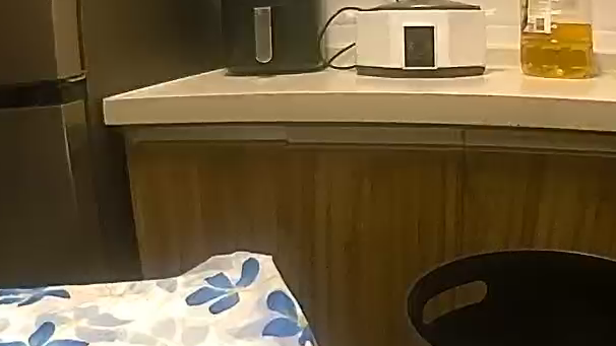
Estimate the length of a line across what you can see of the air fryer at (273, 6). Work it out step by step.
True size: about 22.6 cm
Opposite edges: (220, 9), (323, 4)
Size in the image = sqrt((323 - 220)^2 + (9 - 4)^2) = 103 px
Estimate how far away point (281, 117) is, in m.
1.016
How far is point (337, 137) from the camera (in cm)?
101.9
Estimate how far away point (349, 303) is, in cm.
111.4
